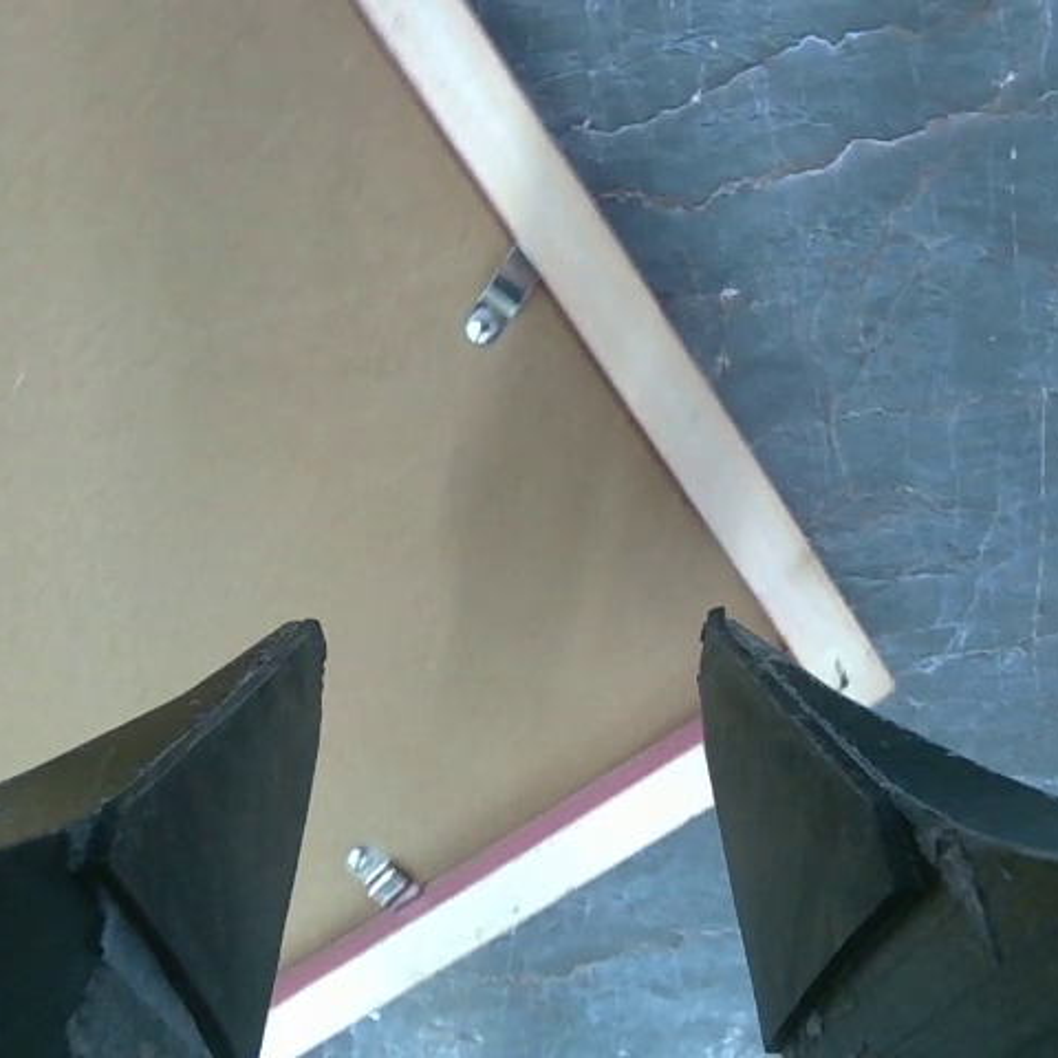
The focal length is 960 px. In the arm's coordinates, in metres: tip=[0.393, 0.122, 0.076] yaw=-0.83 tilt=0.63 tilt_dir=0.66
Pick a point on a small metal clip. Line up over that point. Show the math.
Small metal clip: at (391, 887)
Spot straight below the gripper: (496, 532)
Gap right in the image ≈ -0.027 m
Gap up in the image ≈ -0.092 m
Image right, in the arm's axes = (cos(yaw), sin(yaw)) = (cos(-0.83), sin(-0.83)) = (0.675, -0.738)
Image up, in the arm's axes = (-sin(yaw), cos(yaw)) = (0.738, 0.675)
Move = gap right × image right + gap up × image up = -0.027 × (0.675, -0.738) + (-0.092) × (0.738, 0.675) = (-0.086, -0.042) m
Goal = tip + move = (0.393, 0.122) + (-0.086, -0.042) = (0.307, 0.080) m
Length of the move = √((-0.086)² + (-0.042)²) = 0.096 m
Already lined up (within 0.02 m)? 0.096 ≥ 0.02, so no
